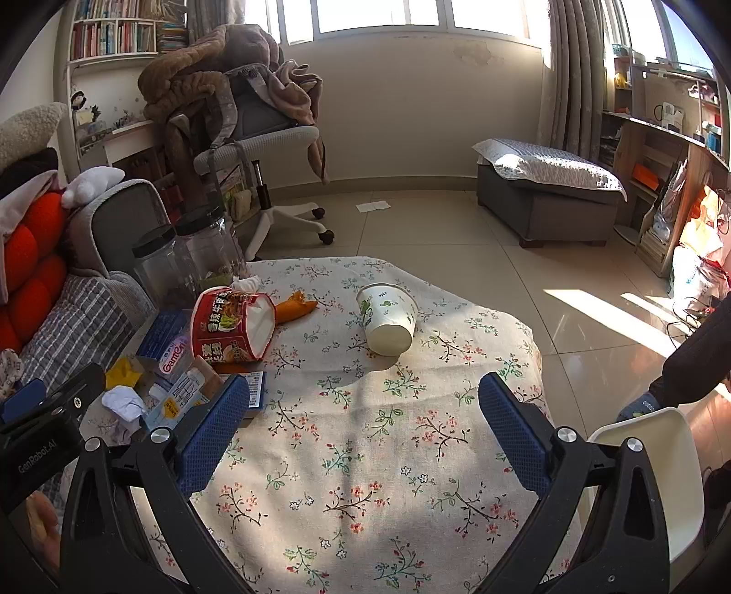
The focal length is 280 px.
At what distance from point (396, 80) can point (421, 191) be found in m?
0.717

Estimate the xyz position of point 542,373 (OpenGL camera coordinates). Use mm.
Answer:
(428, -179, -566)

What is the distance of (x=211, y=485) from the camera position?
0.691 feet

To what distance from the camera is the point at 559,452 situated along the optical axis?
0.054 metres

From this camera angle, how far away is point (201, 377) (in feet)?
0.883

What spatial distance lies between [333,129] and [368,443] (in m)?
1.726

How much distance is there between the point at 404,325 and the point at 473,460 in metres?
0.164

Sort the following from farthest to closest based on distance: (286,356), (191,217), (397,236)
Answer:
1. (397,236)
2. (191,217)
3. (286,356)

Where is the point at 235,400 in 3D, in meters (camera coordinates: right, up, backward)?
(-0.049, -0.039, -0.094)

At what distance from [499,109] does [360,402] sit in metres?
1.773

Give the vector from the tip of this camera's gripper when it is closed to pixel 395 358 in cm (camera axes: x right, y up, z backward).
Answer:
(3.5, -3.5, -20.2)

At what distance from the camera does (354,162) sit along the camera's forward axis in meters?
1.628

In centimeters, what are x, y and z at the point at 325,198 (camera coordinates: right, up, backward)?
(-24.7, 63.2, -168.0)

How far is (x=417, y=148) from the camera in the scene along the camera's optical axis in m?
1.520

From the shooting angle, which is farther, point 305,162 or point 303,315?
point 305,162

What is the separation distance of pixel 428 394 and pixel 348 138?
5.440 feet

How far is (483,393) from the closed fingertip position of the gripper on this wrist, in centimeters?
5.4

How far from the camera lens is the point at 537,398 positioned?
247 mm

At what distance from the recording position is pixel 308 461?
0.240 meters

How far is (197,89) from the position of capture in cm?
69.2

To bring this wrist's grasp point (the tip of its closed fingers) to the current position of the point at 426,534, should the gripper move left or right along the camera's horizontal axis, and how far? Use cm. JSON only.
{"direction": "right", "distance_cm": 4.9}

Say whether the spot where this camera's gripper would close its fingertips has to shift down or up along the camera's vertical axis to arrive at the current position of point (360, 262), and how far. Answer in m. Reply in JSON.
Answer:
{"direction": "up", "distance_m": 0.103}

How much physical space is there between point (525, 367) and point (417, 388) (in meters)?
0.131

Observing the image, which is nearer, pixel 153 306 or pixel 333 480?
pixel 333 480

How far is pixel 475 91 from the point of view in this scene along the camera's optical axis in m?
1.227

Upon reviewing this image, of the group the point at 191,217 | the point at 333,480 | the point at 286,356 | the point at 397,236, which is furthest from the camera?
the point at 397,236

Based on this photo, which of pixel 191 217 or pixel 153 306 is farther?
pixel 153 306
